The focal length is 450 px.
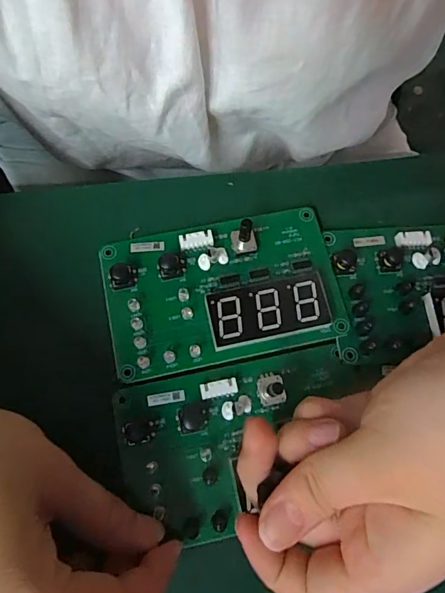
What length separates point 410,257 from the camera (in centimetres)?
24.9

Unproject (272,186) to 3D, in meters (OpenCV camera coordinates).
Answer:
(0.030, -0.065, 0.264)

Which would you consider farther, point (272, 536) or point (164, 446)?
point (164, 446)

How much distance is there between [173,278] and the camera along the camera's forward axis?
23.8 cm

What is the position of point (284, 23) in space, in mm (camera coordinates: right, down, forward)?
(27, -118, 193)

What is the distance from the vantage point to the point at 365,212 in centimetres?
26.3

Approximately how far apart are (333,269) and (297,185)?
5.9 cm

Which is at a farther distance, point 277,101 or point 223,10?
point 277,101

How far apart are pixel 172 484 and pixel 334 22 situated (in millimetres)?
220

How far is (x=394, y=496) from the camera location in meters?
0.14

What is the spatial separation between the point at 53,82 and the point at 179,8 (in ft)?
0.22

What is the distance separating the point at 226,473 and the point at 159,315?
0.09 meters

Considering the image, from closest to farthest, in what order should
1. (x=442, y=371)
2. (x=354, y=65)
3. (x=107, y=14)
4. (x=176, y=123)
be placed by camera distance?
(x=442, y=371), (x=107, y=14), (x=354, y=65), (x=176, y=123)

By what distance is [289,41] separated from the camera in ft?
0.65

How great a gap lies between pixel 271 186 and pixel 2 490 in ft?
0.66

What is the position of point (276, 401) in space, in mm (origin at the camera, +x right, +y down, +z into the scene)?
(27, 52, 220)

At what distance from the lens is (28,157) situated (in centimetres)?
42.4

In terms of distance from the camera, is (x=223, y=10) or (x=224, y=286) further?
(x=224, y=286)

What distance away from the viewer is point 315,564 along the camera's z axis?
0.16m

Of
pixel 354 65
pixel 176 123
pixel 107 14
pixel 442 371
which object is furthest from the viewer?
pixel 176 123

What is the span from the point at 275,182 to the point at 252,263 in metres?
0.06

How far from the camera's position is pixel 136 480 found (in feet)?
0.69

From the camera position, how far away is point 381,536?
0.471 feet
